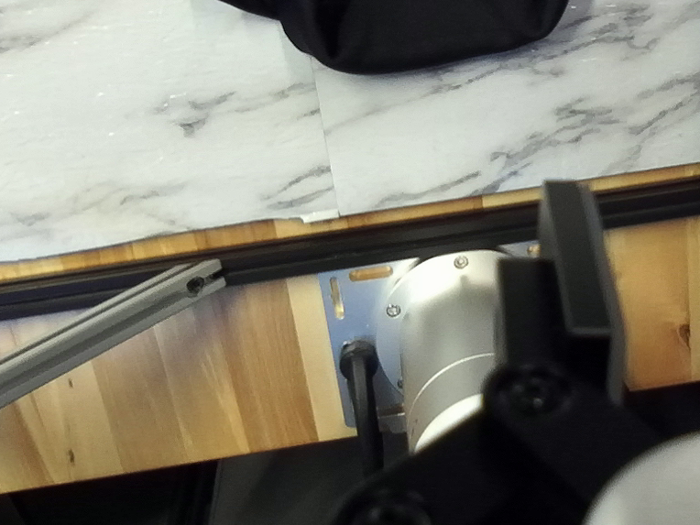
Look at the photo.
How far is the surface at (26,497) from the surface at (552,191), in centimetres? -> Approx. 93 cm
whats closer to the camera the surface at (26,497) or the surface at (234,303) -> The surface at (234,303)
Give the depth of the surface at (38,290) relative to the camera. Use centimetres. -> Approx. 63 cm
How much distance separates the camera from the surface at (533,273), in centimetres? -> Approx. 13 cm
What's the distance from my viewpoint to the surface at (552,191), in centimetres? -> Approx. 13 cm
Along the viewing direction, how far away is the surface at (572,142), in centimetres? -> Approx. 59 cm
